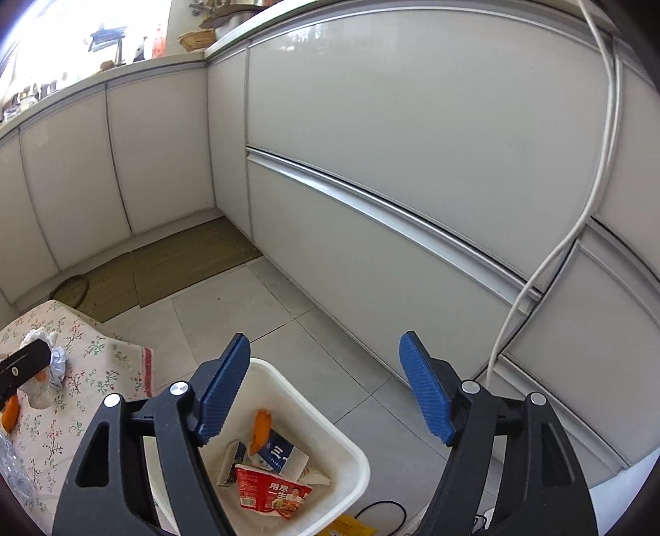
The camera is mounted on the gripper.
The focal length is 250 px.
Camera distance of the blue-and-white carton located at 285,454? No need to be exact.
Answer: I'd estimate 33 cm.
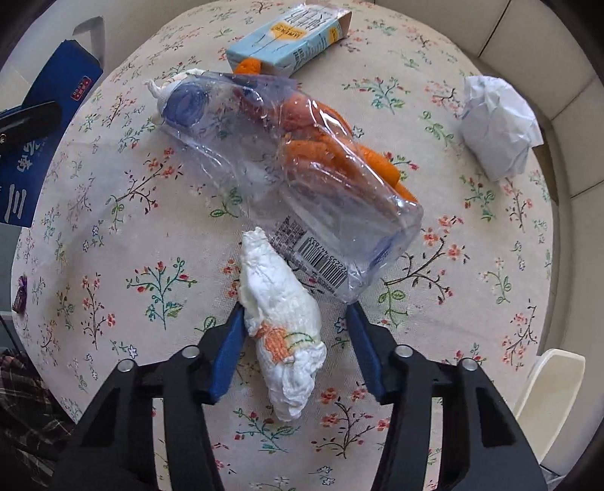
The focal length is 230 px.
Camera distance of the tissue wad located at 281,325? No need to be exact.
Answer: I'd estimate 9 cm.
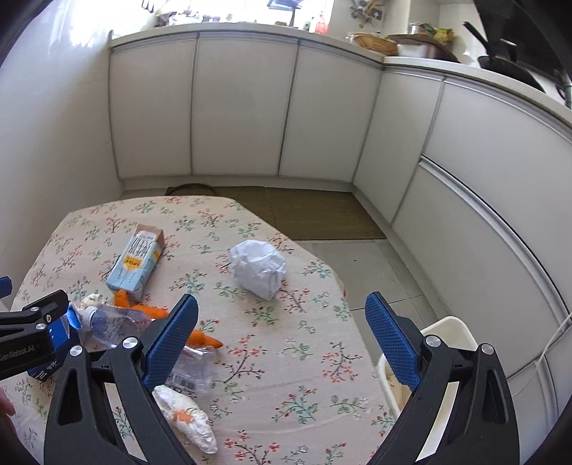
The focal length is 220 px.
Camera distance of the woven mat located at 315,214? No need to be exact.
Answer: I'd estimate 95 cm.
